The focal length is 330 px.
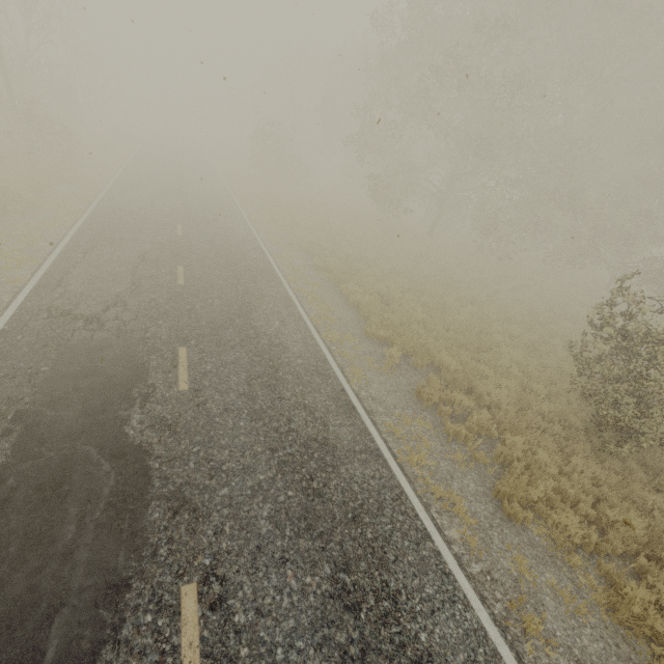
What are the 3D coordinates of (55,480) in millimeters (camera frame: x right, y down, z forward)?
(-3891, 2095, 4672)

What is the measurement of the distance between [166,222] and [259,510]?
47.5 feet

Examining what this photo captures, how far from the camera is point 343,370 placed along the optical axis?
8836mm

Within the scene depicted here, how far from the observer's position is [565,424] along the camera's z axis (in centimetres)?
884

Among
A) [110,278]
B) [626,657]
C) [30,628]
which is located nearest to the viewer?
[30,628]

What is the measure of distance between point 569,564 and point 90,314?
11.1 metres

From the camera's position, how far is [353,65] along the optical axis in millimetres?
34781

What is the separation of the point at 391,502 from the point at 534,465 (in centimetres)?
366

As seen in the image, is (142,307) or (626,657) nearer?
(626,657)

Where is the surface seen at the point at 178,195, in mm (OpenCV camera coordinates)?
(-9284, -8277, 20141)

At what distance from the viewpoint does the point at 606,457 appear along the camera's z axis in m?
7.98

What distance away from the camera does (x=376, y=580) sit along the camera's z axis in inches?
178

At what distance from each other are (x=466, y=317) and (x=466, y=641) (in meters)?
10.7

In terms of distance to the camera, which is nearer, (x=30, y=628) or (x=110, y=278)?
(x=30, y=628)

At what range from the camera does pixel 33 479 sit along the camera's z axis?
15.2 feet

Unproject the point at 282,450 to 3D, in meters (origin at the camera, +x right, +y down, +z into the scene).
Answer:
(-0.88, 2.13, 5.95)

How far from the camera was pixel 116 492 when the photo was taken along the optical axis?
15.4ft

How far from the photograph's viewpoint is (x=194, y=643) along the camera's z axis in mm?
3549

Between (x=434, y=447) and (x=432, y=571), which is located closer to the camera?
(x=432, y=571)

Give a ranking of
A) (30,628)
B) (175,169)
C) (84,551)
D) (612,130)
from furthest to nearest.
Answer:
1. (175,169)
2. (612,130)
3. (84,551)
4. (30,628)

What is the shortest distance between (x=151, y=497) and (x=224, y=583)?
160 centimetres

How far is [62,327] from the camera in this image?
7.55 meters
